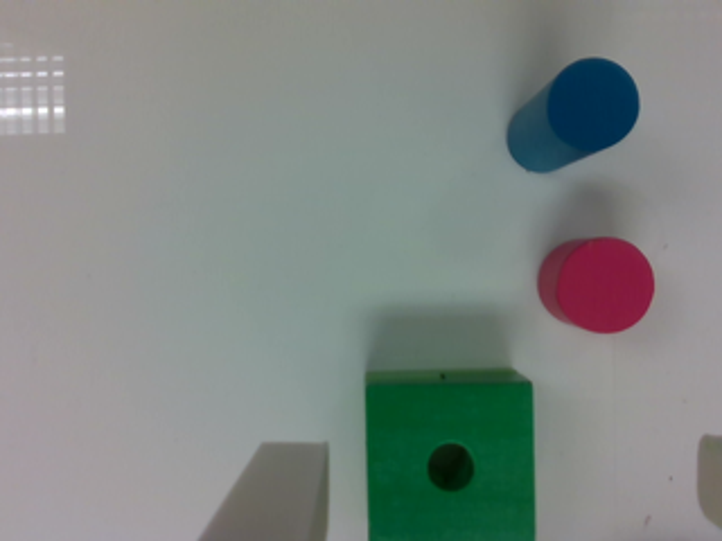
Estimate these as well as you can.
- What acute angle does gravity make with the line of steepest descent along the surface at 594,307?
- ~88 deg
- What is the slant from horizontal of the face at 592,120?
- ~1 deg
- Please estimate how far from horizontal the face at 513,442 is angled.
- ~3 deg
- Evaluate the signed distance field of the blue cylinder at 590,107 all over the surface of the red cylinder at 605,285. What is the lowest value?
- ~27 millimeters
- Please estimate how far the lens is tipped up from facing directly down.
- ~3 deg
